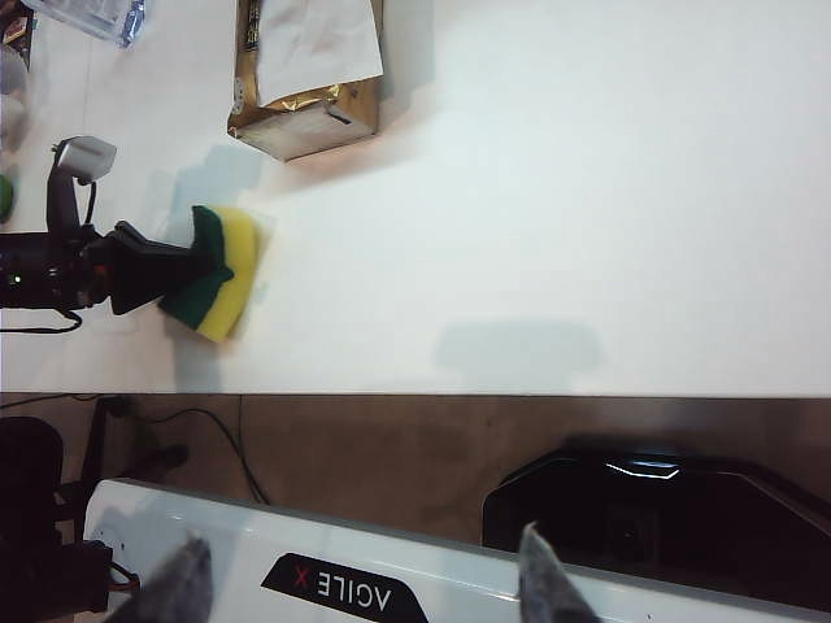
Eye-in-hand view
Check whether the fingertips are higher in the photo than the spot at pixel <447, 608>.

Yes

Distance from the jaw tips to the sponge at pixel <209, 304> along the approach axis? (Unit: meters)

Approx. 0.340 m

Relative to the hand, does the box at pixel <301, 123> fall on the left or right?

Left

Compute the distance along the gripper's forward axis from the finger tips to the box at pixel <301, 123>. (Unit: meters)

Approx. 0.338 m

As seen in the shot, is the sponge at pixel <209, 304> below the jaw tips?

No

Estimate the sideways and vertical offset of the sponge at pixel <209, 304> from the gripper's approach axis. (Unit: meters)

Left: 0.169 m; down: 0.162 m

